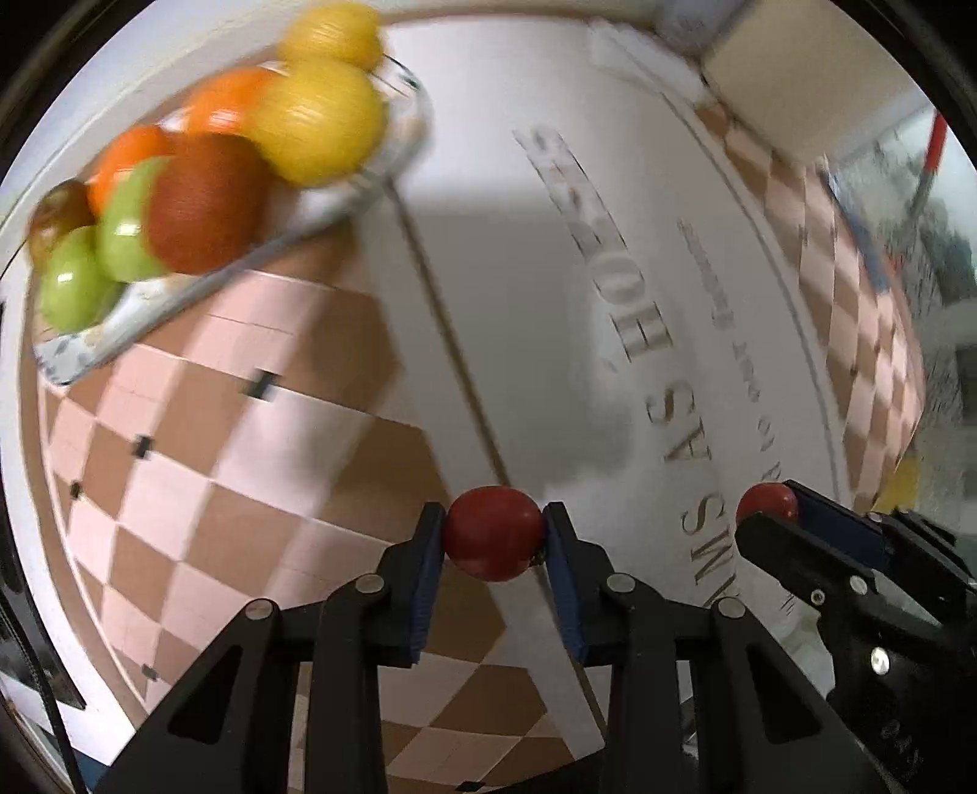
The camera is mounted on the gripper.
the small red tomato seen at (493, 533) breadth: 3.0 centimetres
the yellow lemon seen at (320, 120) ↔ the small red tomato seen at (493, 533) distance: 17.2 centimetres
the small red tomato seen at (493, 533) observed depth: 10.9 centimetres
